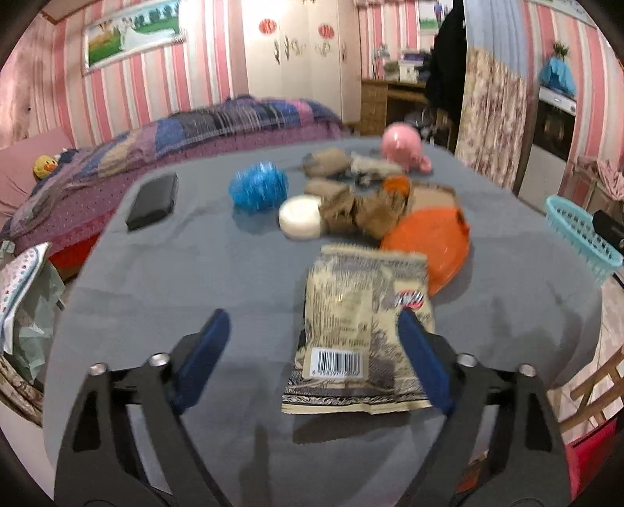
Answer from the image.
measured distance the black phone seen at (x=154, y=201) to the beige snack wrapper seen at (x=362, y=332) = 34.8 cm
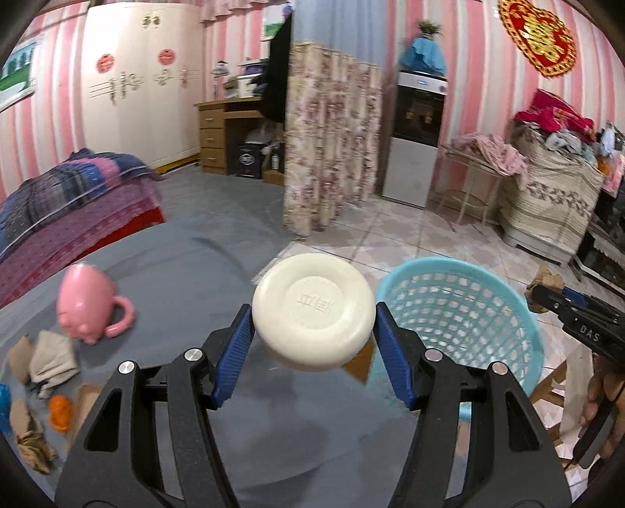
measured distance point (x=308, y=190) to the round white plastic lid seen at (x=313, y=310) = 101.8 cm
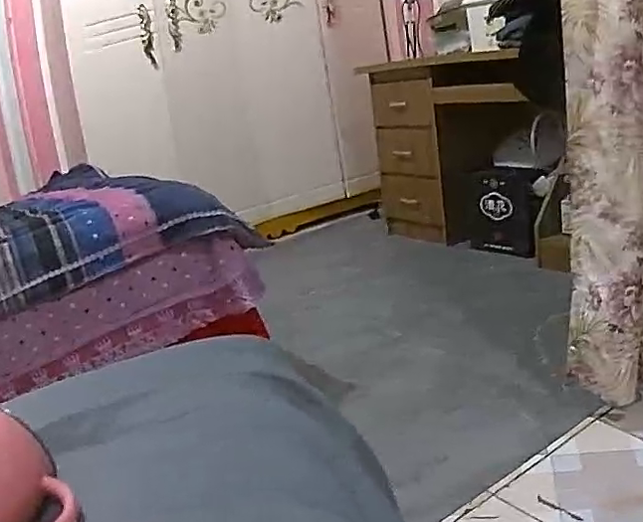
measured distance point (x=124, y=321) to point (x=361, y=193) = 209.3 cm
